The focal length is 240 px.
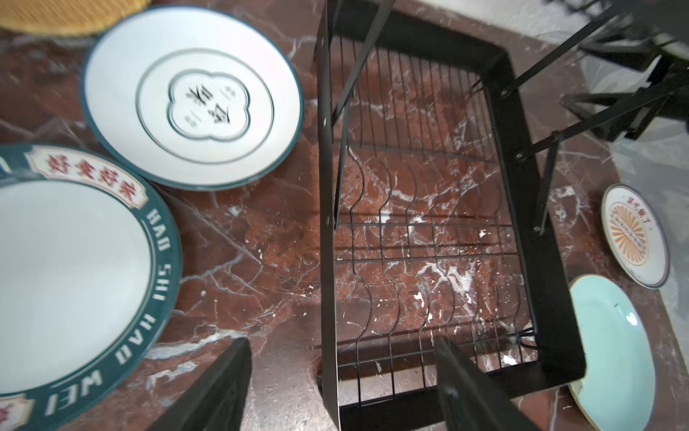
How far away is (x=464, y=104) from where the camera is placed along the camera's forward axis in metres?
0.40

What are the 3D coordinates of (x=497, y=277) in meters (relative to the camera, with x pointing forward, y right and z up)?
(0.340, 0.218, -0.083)

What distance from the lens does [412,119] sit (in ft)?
1.18

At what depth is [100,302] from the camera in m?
0.20

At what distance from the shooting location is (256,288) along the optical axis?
241 millimetres

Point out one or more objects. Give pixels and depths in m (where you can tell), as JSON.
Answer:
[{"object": "sunburst plate", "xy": [634, 234]}, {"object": "white emblem plate", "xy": [194, 97], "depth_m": 0.261}, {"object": "teal-banded white plate", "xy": [74, 268], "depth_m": 0.198}]

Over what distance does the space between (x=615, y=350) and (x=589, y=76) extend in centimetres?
59.0

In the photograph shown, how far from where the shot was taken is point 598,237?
43.5cm

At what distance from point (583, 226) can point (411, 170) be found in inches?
14.01

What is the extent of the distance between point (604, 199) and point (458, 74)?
1.131 ft

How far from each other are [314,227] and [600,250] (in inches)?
20.36

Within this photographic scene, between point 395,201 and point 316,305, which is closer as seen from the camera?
point 316,305

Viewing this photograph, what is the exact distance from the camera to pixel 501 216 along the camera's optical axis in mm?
370

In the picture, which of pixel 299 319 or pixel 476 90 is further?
pixel 476 90

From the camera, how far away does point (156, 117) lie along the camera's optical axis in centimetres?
24.4

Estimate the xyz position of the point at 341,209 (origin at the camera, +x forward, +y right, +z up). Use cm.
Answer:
(29.0, -0.2, 0.5)

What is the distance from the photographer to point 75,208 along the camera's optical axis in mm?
204

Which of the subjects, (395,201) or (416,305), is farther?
(395,201)
